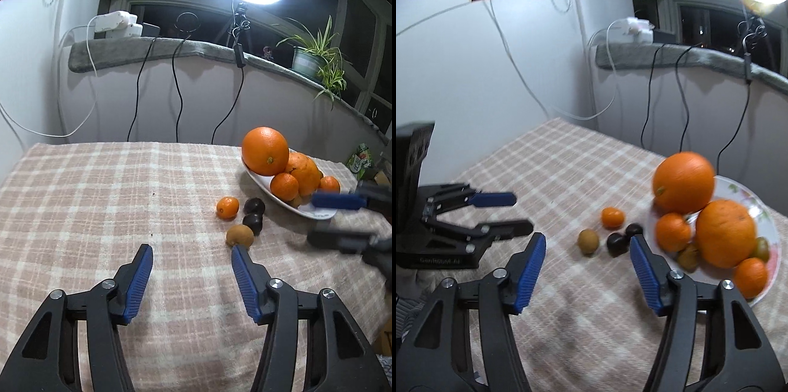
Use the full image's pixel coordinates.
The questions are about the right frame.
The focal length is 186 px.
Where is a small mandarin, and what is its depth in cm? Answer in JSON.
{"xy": [612, 217], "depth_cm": 21.3}
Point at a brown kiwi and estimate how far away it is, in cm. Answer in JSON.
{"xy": [588, 241], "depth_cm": 18.6}
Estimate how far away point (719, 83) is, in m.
0.273
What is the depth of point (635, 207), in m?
0.240
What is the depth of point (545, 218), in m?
0.247
